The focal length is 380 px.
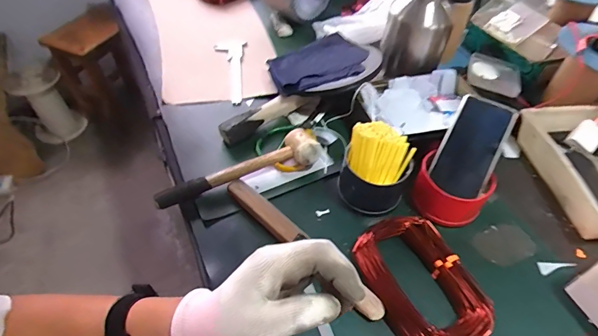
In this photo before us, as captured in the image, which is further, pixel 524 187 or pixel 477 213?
pixel 524 187

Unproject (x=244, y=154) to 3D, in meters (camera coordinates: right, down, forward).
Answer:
(-0.098, -0.025, 0.683)

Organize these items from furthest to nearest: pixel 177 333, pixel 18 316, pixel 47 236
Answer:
pixel 47 236 → pixel 18 316 → pixel 177 333

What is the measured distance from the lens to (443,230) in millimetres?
557

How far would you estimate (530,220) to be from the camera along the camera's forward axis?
1.922ft

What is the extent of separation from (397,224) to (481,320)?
0.15 meters

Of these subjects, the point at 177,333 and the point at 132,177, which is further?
the point at 132,177

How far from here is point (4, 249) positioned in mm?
1385

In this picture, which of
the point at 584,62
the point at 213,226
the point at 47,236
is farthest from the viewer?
the point at 47,236

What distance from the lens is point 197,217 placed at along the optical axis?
0.56 m

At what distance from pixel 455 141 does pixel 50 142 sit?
1.81 metres

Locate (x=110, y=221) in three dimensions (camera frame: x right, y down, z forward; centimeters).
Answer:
(-72.0, 20.4, 143.8)

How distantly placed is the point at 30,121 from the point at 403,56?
5.401ft

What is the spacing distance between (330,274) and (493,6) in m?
0.82

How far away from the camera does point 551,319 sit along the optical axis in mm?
483

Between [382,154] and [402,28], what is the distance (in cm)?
30.4

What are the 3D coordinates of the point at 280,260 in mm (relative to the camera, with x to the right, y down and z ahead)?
(-14, 70, 285)

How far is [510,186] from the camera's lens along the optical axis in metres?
0.63

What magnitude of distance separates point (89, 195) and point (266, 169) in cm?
112.4

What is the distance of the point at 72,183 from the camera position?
4.872ft

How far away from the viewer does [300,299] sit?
275 millimetres

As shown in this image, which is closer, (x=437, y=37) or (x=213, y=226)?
(x=213, y=226)

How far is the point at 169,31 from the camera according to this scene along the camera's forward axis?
3.294ft
